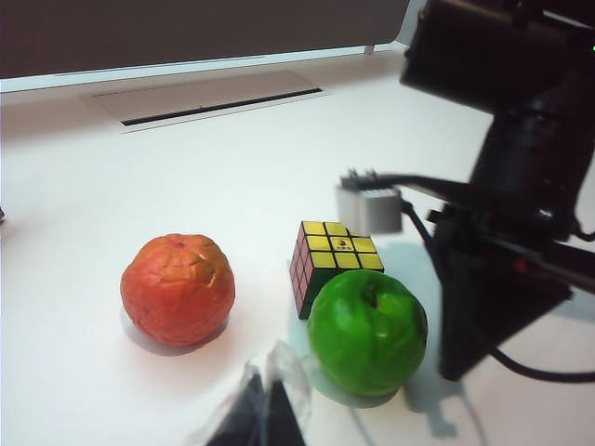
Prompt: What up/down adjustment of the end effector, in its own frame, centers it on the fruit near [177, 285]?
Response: In the tool frame, the vertical correction needed to align with the fruit near [177, 285] is 8.0 cm down.

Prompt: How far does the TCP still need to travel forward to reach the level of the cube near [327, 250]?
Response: The fingertips would come level with the cube near [327, 250] after a forward move of 20.9 cm.

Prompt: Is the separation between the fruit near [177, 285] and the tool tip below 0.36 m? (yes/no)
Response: yes

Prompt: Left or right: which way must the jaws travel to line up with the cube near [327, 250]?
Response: In this image, the cube near [327, 250] sits on the gripper's right.

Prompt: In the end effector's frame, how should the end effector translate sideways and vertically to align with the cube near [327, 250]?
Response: Aligning the claw with the cube near [327, 250] in the gripper's own frame takes 2.4 cm right and 9.5 cm down.

